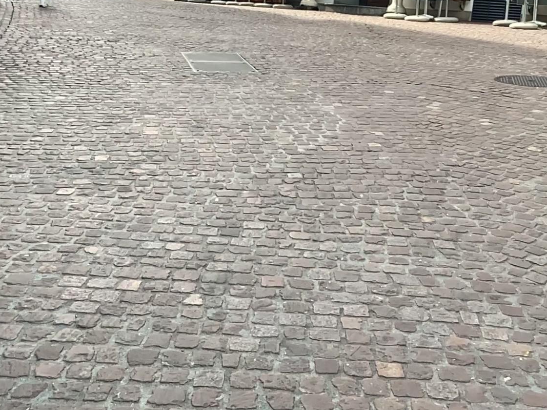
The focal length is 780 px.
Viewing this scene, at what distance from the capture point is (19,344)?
263 cm

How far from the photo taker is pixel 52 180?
4340mm

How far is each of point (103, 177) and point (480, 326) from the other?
2403 mm

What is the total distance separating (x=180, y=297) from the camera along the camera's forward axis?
9.92 ft

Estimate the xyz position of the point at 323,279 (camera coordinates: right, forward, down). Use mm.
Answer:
(208, 3265, 310)

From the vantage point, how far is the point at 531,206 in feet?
14.1

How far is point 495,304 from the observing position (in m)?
3.09

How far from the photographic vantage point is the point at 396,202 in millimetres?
4335

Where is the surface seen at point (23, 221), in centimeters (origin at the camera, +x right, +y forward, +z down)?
(-119, 374, 7)

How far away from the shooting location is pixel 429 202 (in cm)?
436

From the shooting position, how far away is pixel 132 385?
2427 millimetres

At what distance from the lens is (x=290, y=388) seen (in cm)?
245

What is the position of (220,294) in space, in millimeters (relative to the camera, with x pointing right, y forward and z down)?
(-205, 3074, 347)
